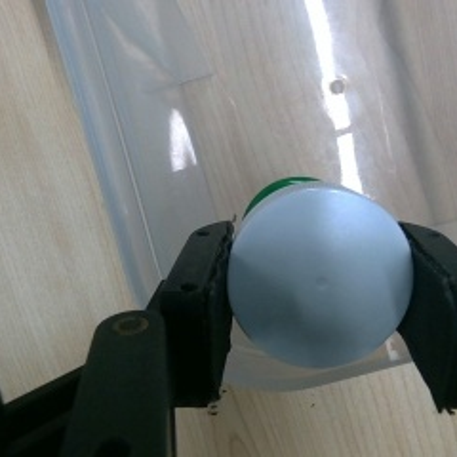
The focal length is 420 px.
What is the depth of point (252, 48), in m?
0.181
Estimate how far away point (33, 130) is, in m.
0.186
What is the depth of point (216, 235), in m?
0.098
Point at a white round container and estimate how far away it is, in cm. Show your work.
Pixel: (318, 275)
Endpoints: (320, 181), (320, 368)
Size in the image = 368 - 181 = 187 px
Real size: about 4.0 cm
Distance from the camera = focal length * real size / size in the image = 420 * 4.0 / 187 = 9.0 cm
